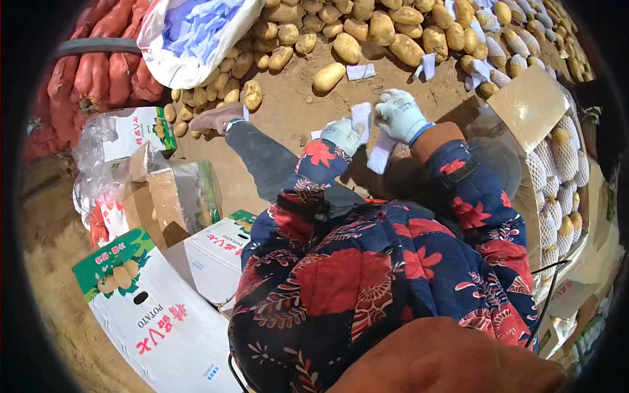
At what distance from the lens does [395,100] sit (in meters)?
0.315

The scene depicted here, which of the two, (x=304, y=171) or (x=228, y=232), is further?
(x=228, y=232)

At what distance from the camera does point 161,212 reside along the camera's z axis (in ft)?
1.911

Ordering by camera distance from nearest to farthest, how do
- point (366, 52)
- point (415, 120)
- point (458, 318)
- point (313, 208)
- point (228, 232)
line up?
point (458, 318) < point (415, 120) < point (313, 208) < point (366, 52) < point (228, 232)

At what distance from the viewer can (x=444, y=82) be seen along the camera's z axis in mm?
527

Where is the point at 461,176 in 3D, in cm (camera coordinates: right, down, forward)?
(22.5, -3.8, 27.5)

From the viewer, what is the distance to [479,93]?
487mm

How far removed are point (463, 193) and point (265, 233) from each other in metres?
0.353

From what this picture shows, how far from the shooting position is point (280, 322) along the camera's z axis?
0.163 meters

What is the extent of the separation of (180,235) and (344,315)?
0.728m

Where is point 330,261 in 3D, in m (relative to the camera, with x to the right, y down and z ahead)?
(0.006, 0.070, 0.222)

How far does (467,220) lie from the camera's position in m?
0.283

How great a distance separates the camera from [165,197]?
0.572 meters

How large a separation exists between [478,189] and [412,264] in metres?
0.177

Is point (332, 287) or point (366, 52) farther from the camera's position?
point (366, 52)

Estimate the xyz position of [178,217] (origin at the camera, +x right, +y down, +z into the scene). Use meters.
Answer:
(-0.546, 0.067, 0.607)

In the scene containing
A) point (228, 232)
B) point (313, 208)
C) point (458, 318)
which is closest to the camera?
point (458, 318)

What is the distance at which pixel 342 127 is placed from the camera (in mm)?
384

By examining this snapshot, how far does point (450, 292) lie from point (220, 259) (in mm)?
567

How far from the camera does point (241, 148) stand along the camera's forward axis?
0.651 meters

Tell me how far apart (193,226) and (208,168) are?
0.297m

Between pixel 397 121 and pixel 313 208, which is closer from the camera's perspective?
pixel 397 121

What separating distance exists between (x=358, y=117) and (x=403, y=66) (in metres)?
0.417
